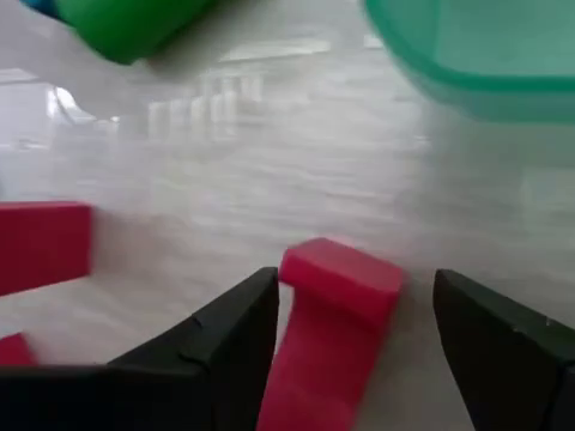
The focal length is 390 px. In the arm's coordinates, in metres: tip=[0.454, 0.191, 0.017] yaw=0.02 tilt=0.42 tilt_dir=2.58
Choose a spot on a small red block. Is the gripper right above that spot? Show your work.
Small red block: at (7, 351)
Going straight down, the gripper lands at: (362, 282)
Gap right in the picture ≈ -0.166 m
Gap up in the picture ≈ -0.051 m
Picture right, in the arm's axes = (cos(yaw), sin(yaw)) = (cos(0.02), sin(0.02)) = (1.000, 0.020)
Picture up, in the arm's axes = (-sin(yaw), cos(yaw)) = (-0.020, 1.000)
Move = gap right × picture right + gap up × picture up = -0.166 × (1.000, 0.020) + (-0.051) × (-0.020, 1.000) = (-0.165, -0.054) m
Target = tip + move = (0.454, 0.191) + (-0.165, -0.054) = (0.289, 0.137) m
Length of the move = √((-0.165)² + (-0.054)²) = 0.174 m
Lined up (within 0.02 m)? 0.174 ≥ 0.02, so no
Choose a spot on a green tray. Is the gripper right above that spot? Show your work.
Green tray: at (526, 60)
Going straight down, the gripper lands at: (362, 282)
Gap right in the picture ≈ 0.040 m
Gap up in the picture ≈ 0.063 m
Picture right, in the arm's axes = (cos(yaw), sin(yaw)) = (cos(0.02), sin(0.02)) = (1.000, 0.020)
Picture up, in the arm's axes = (-sin(yaw), cos(yaw)) = (-0.020, 1.000)
Move = gap right × picture right + gap up × picture up = 0.040 × (1.000, 0.020) + 0.063 × (-0.020, 1.000) = (0.039, 0.064) m
Target = tip + move = (0.454, 0.191) + (0.039, 0.064) = (0.493, 0.255) m
Length of the move = √(0.039² + 0.064²) = 0.075 m
Lined up (within 0.02 m)? 0.075 ≥ 0.02, so no
